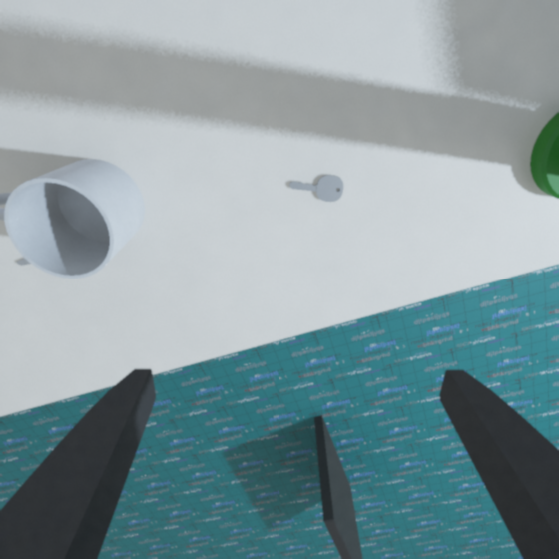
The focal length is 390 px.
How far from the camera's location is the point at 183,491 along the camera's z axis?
185.0 centimetres

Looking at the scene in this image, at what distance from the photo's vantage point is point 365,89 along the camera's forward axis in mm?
331

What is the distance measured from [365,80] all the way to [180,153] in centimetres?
17.5

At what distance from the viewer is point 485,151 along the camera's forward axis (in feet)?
1.160

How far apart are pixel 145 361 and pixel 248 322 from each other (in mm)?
139

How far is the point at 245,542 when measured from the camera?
2041mm

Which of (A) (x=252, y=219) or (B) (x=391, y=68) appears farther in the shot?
(A) (x=252, y=219)

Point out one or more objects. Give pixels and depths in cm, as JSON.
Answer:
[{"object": "key", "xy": [323, 187], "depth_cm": 36.6}, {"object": "mug", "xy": [71, 220], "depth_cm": 38.3}]

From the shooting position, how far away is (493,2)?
302 millimetres

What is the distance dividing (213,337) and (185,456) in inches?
59.62

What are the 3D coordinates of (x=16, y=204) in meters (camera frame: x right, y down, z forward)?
(-0.210, -0.060, 0.309)

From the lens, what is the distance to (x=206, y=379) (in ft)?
5.013

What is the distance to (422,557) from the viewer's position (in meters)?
2.091

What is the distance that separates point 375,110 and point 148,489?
2023mm

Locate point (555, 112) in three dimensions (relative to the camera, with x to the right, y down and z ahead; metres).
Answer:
(0.241, -0.146, 0.338)

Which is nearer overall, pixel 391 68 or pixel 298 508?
pixel 391 68

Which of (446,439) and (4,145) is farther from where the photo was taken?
(446,439)

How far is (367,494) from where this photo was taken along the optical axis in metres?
1.848
